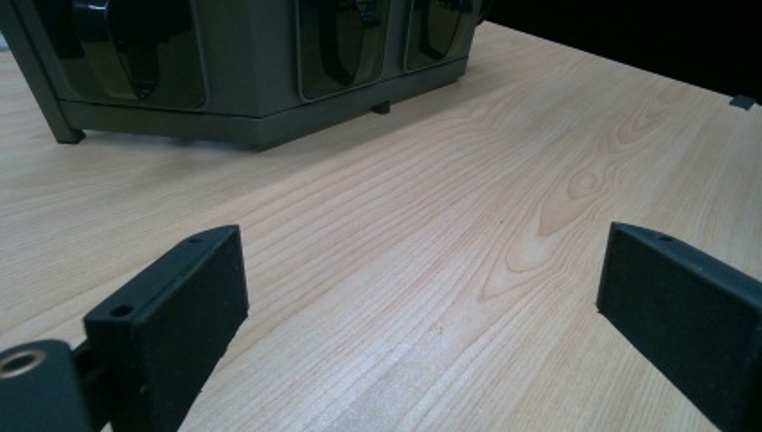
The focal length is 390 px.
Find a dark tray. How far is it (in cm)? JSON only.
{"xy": [234, 92], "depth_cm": 24.6}
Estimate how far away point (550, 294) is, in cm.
20.6
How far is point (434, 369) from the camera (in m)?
0.17
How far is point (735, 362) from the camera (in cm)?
6.2
